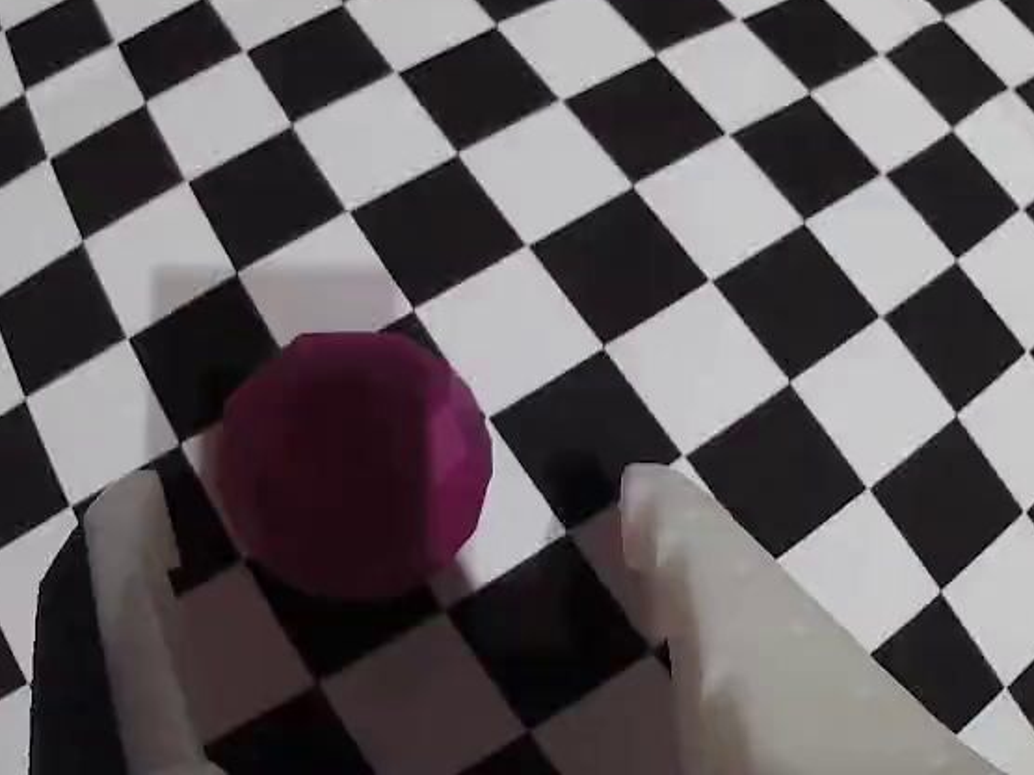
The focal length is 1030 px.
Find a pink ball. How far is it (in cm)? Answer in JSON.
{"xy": [352, 478], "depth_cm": 11.3}
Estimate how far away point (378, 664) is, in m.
0.129
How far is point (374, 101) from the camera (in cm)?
16.8
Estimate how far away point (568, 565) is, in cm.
13.7
